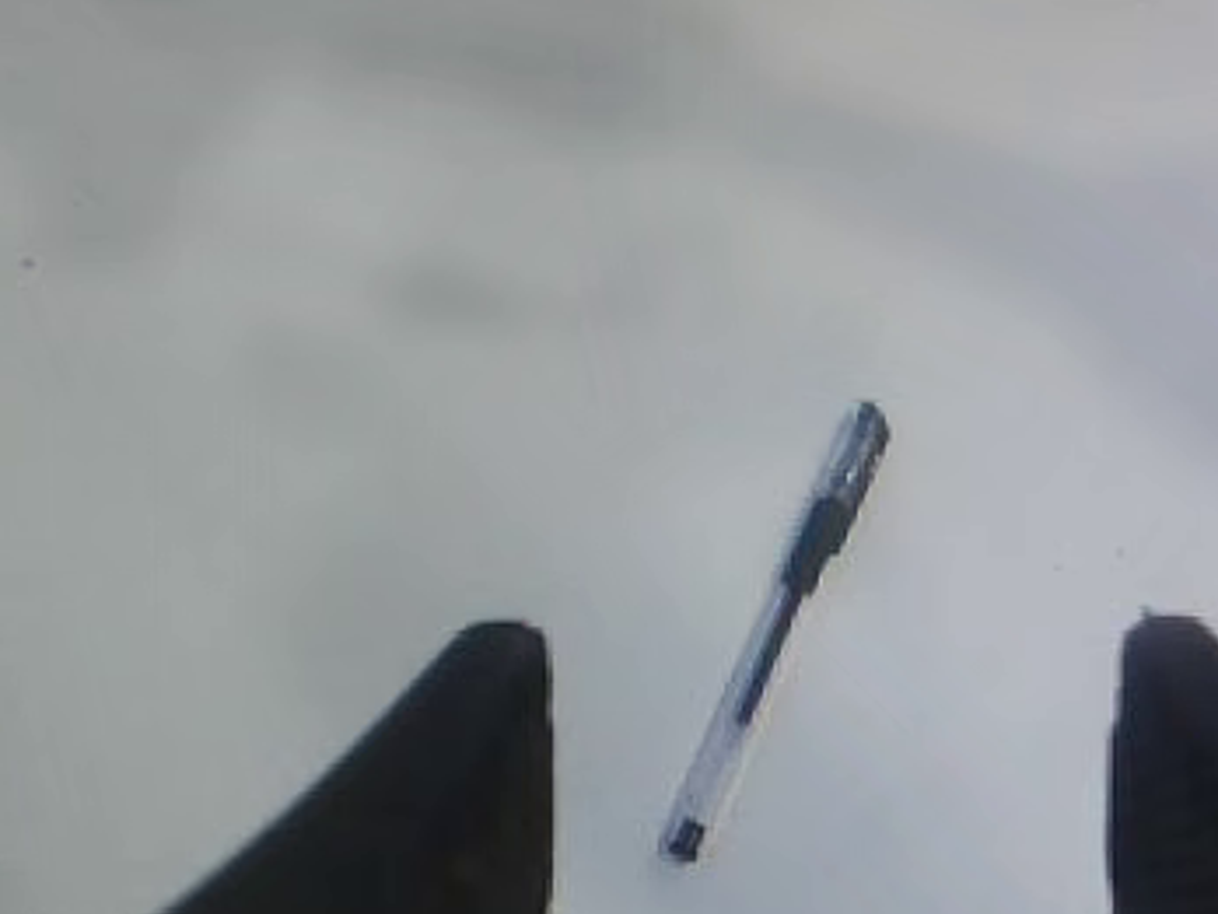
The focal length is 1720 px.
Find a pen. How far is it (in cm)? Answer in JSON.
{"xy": [852, 460], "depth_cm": 52.6}
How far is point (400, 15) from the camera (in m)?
0.599
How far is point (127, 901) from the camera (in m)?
0.428
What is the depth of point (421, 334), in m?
0.530
